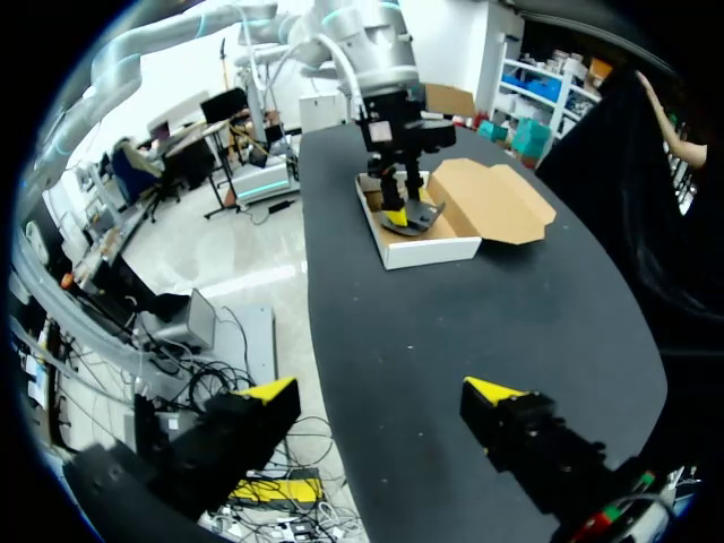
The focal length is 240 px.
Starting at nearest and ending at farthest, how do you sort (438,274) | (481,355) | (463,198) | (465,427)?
1. (465,427)
2. (481,355)
3. (438,274)
4. (463,198)

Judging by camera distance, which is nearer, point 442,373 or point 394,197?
point 442,373

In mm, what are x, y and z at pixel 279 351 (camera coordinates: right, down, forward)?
(-452, 280, 1001)

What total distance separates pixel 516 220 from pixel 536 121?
2.75 meters

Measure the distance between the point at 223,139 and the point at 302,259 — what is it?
223.3 cm

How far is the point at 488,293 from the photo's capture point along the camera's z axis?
0.31 meters

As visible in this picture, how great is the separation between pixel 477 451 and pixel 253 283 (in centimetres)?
132.4

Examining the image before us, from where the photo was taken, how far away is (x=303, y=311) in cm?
112.9

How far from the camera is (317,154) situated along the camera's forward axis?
555mm

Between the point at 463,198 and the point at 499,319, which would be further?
the point at 463,198

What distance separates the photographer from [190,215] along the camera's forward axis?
166.9cm

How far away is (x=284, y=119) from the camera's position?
2.40 m

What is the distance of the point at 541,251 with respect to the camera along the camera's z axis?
36.8 cm

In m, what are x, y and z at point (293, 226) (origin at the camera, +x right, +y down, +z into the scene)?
(-0.573, -0.430, 1.495)

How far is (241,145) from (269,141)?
108.3cm

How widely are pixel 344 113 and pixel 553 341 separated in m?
3.15

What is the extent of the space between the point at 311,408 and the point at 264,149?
1741mm

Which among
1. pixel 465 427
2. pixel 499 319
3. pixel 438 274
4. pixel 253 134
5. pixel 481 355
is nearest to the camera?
pixel 465 427

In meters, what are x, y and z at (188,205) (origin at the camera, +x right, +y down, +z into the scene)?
(-2.009, -0.901, 1.789)

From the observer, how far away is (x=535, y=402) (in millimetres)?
63

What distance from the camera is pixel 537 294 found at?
31.1 centimetres

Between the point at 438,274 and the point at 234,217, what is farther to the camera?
the point at 234,217

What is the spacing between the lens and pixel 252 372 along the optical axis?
2.801 ft
